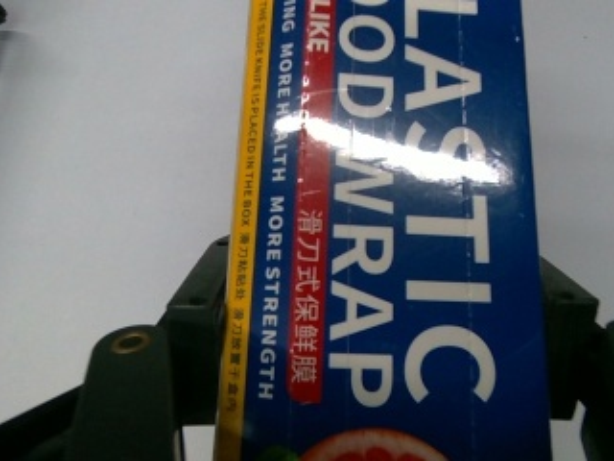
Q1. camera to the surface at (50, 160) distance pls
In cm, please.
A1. 25.1 cm

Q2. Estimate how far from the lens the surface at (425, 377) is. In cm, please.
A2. 6.8 cm

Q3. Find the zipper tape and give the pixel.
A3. no zipper tape in this image

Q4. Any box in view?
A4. yes

